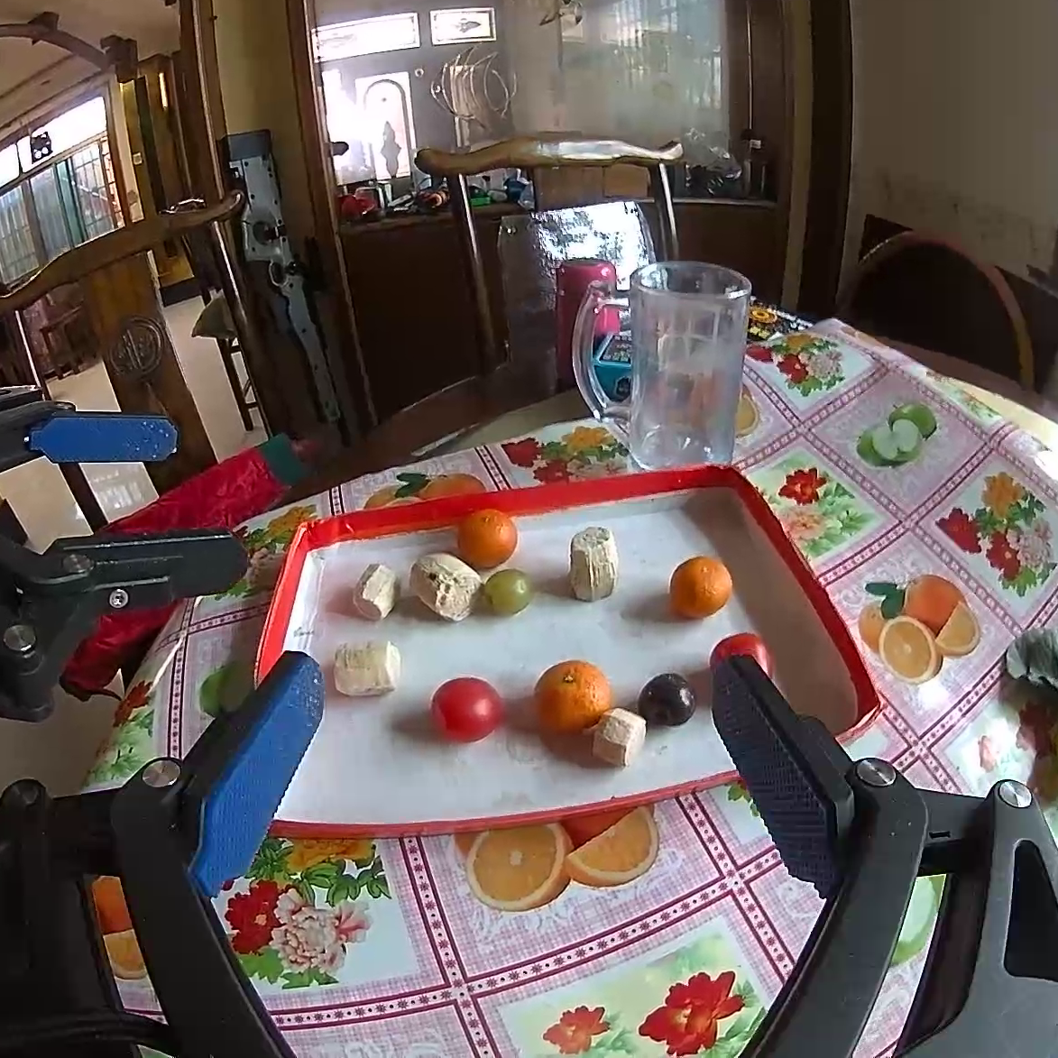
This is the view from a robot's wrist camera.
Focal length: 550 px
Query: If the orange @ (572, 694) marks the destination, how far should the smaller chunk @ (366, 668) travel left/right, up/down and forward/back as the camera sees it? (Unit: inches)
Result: 3.9in to the right, 0.1in down, 0.9in back
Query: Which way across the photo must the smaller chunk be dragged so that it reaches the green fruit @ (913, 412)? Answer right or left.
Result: right
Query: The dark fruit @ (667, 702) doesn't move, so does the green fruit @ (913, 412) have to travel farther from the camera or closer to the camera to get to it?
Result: closer
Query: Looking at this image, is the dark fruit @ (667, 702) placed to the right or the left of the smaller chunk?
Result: right
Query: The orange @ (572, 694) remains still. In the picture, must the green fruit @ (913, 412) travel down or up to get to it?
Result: down
